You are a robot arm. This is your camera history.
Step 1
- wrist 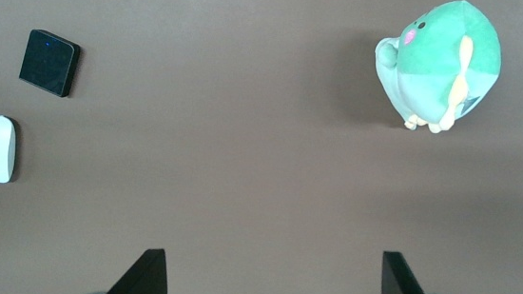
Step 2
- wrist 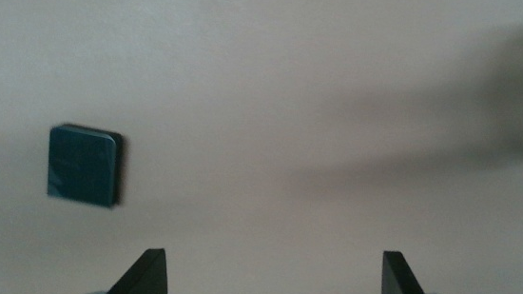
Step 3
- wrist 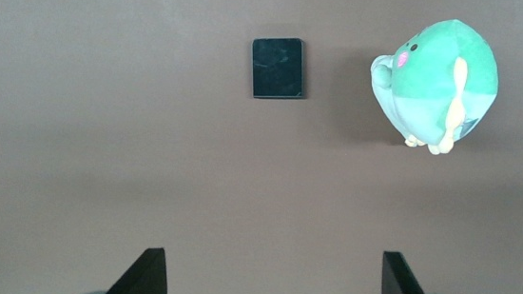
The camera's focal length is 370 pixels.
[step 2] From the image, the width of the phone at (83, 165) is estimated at 3.0 inches.
